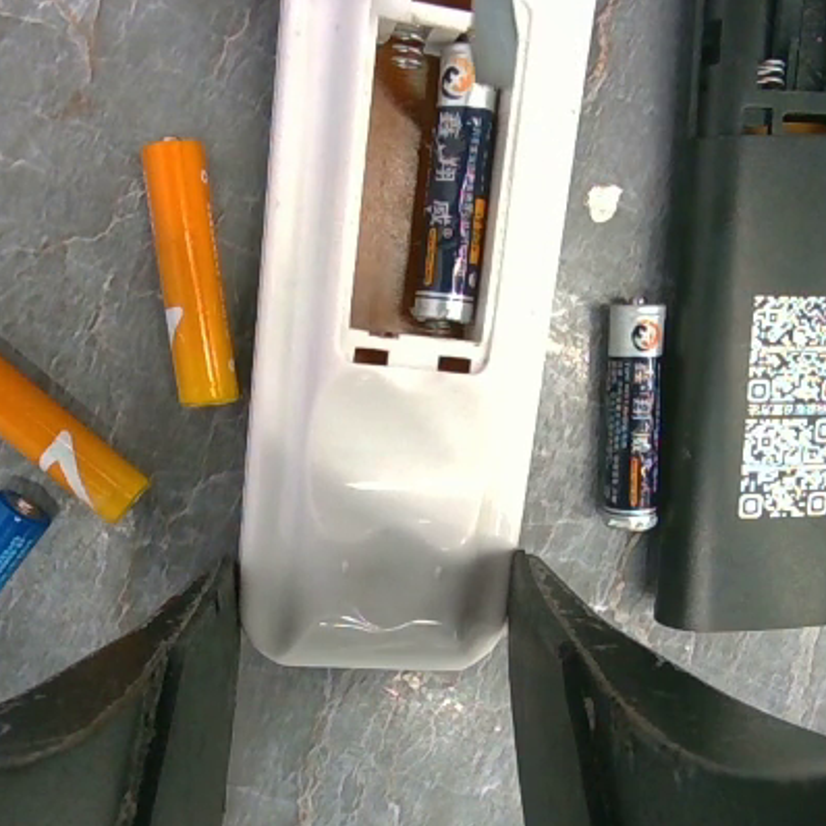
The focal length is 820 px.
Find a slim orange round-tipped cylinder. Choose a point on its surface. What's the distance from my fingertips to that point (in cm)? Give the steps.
Where the fingertips would meet: at (375, 581), depth ≈ 14.9 cm
Slim orange round-tipped cylinder: at (175, 160), depth ≈ 12.9 cm
Ahead = object depth − fingertip depth = 12.9 − 14.9 = -2.0 cm
Right of the fingertips ≈ -3.2 cm
Down from the fingertips ≈ -7.0 cm
Total distance = √(ahead² + right² + down²) = √((-2.0)² + (-3.2)² + (-7.0)²) = 8.0 cm
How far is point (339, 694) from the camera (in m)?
0.161
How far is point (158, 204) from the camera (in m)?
0.131
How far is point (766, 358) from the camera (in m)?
0.144
